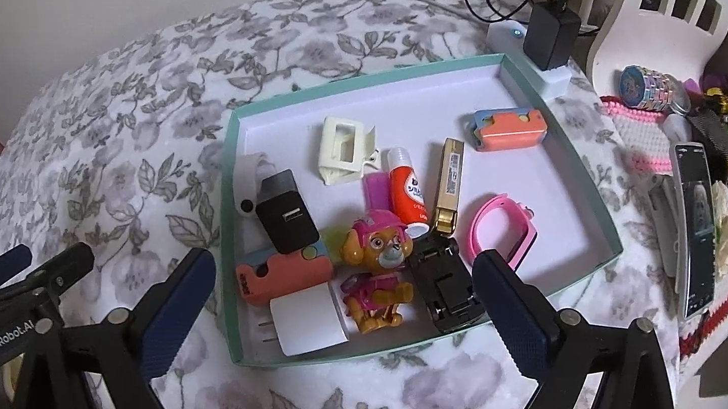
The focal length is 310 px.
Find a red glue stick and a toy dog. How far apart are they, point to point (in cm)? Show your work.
Red glue stick: pixel (406, 192), depth ≈ 22.0 cm
Toy dog: pixel (379, 244), depth ≈ 17.9 cm
Difference across the image ≈ 3.7 cm
Depth difference = 22.0 - 17.9 = 4.1 cm
Straight-line distance = √(difference across the image² + depth difference²) = √(3.7² + 4.1²) = 5.5 cm
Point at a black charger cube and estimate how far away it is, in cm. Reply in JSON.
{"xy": [552, 32], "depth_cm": 23.0}
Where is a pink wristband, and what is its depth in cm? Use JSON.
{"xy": [521, 214], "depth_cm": 20.4}
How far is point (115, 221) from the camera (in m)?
0.277
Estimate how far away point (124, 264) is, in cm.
24.6
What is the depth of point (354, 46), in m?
0.371
